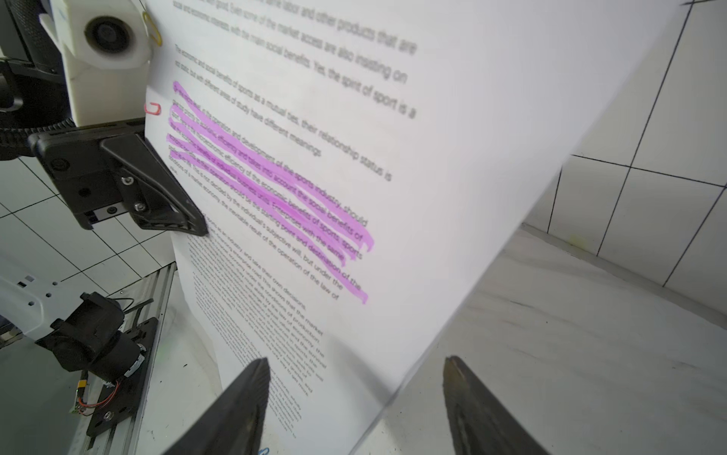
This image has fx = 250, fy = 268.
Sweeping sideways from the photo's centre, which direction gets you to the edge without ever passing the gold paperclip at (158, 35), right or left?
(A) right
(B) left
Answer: A
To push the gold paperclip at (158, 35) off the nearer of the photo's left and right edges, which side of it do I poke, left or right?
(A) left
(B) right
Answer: B
